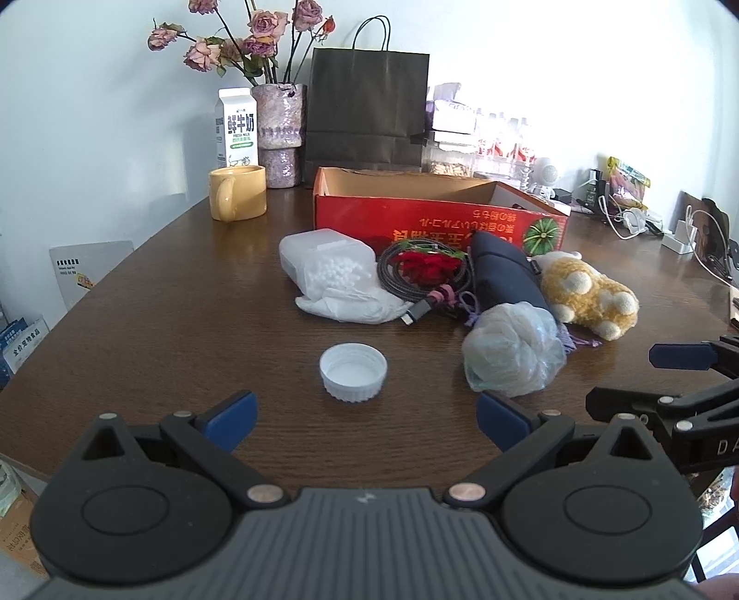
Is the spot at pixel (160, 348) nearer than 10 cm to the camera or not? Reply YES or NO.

NO

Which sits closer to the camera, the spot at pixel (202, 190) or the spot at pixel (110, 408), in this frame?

Of the two, the spot at pixel (202, 190) and the spot at pixel (110, 408), the one nearest the camera is the spot at pixel (110, 408).

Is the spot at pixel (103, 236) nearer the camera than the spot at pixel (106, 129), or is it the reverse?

In this photo, of the spot at pixel (103, 236) and the spot at pixel (106, 129), the one closer to the camera is the spot at pixel (106, 129).

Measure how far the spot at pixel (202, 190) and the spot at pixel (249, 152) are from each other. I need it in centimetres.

From the spot at pixel (202, 190) to the spot at pixel (249, 152) it is 26.7 cm.

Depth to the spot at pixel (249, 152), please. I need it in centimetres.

The estimated depth of the spot at pixel (249, 152) from the camera is 64.0 cm.

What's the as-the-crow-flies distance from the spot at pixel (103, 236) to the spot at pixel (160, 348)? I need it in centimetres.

The distance separating the spot at pixel (103, 236) and the spot at pixel (160, 348) is roughly 94.6 cm.

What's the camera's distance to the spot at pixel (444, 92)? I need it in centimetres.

The camera's distance to the spot at pixel (444, 92) comes out to 66.5 cm.

